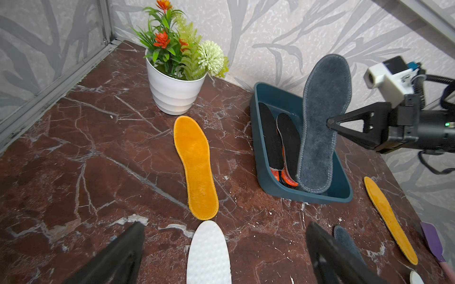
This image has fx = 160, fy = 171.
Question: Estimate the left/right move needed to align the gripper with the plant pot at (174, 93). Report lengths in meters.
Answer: left 0.109 meters

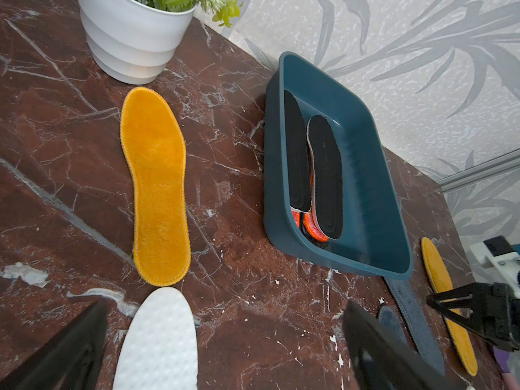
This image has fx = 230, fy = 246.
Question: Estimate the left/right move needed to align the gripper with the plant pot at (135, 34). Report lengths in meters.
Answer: left 0.096 meters

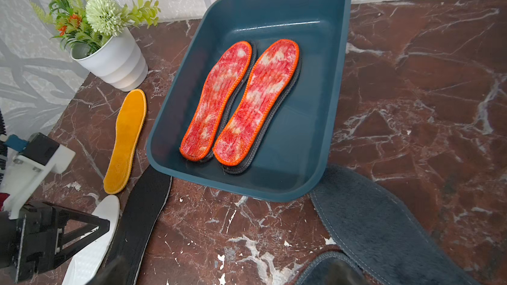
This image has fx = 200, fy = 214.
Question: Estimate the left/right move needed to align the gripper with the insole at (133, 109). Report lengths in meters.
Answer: left 0.209 meters

